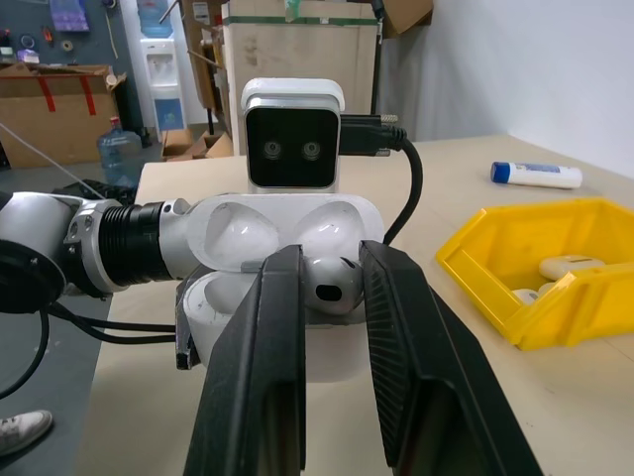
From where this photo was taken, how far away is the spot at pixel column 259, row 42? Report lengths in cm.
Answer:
101.7 cm
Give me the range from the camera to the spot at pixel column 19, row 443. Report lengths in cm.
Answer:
93.7 cm
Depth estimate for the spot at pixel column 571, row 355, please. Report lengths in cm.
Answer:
28.7 cm
